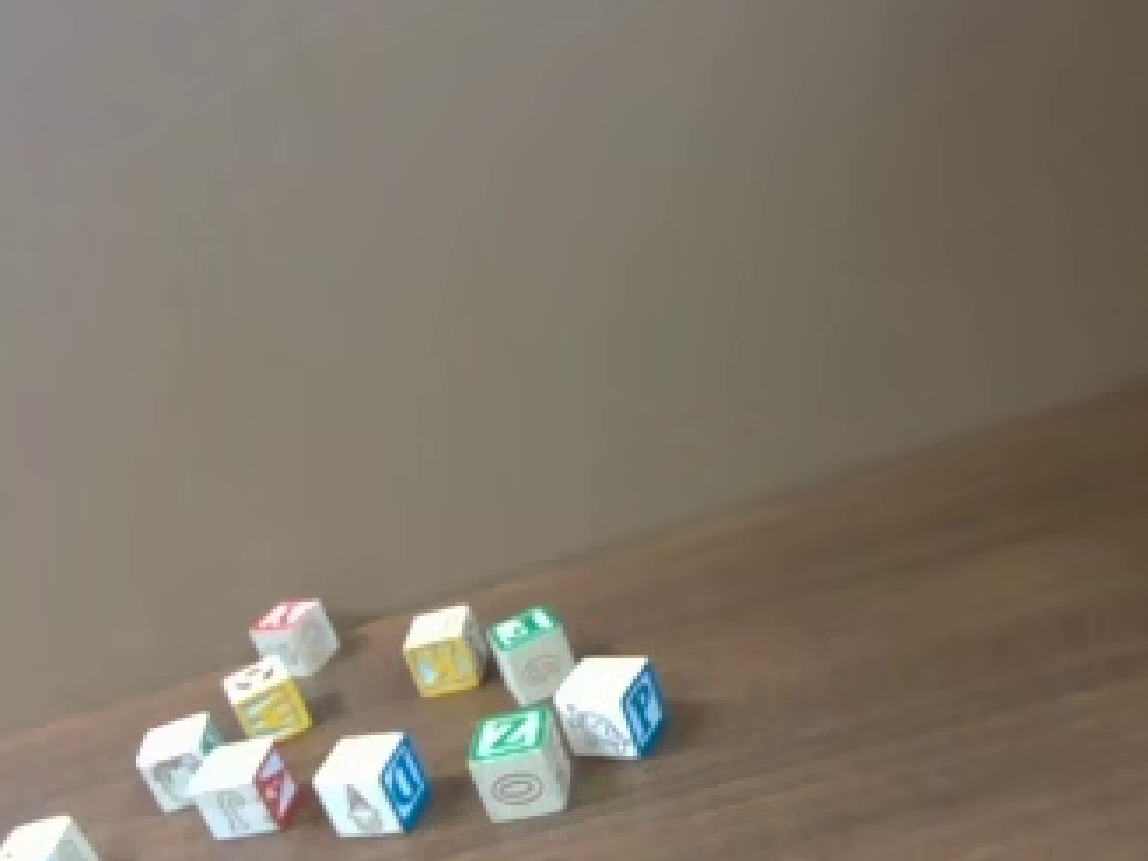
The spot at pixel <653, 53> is 238 mm above the table.
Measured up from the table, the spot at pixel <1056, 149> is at 136 mm.
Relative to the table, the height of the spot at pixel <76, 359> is 185 mm.
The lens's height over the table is 254 mm.
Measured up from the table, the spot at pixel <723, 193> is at 165 mm.
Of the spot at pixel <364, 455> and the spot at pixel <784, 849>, the spot at pixel <784, 849> is lower.
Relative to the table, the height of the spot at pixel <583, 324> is 123 mm.
